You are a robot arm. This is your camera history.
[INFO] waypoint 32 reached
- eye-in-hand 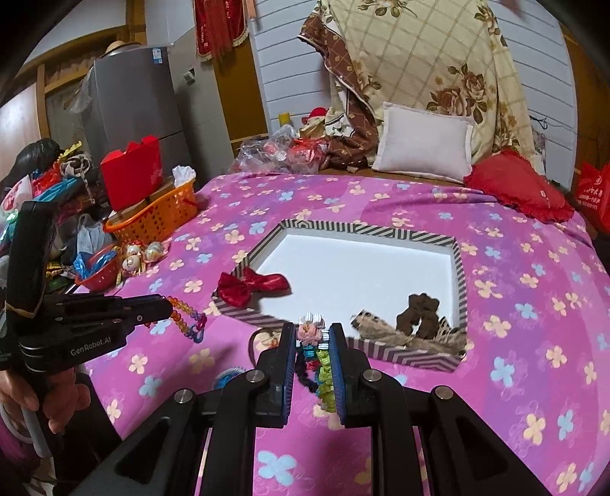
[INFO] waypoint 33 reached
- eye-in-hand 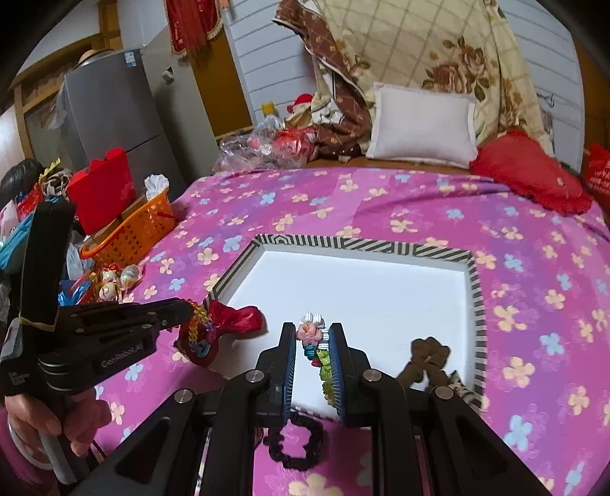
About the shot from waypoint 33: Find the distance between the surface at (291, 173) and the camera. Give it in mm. 703 mm.
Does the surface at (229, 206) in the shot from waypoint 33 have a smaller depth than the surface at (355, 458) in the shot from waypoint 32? Nope.
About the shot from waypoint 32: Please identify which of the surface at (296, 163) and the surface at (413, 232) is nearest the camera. The surface at (413, 232).
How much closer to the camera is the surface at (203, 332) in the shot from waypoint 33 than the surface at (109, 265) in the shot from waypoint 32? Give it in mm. 196 mm.
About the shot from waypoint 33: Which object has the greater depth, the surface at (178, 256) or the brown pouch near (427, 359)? The surface at (178, 256).
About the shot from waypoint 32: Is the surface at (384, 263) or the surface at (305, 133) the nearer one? The surface at (384, 263).
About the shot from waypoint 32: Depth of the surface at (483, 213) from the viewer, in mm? 456 mm.
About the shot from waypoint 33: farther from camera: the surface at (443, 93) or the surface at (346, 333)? The surface at (443, 93).
